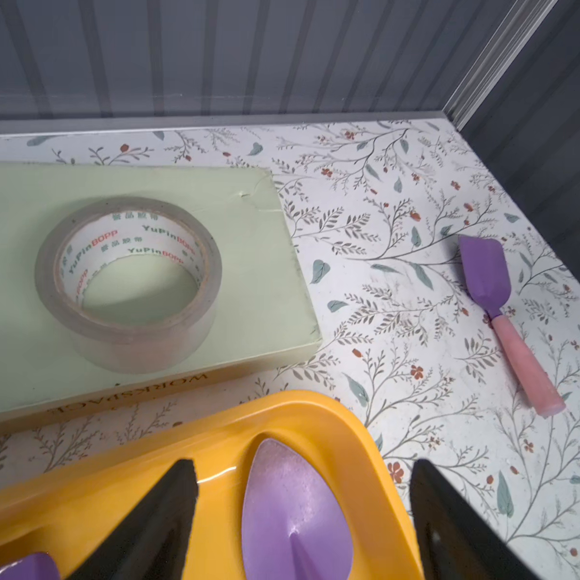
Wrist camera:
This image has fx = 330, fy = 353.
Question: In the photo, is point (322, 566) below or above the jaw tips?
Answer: below

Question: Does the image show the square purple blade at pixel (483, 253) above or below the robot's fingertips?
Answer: above

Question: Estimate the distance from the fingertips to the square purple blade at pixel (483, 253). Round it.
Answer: 38cm

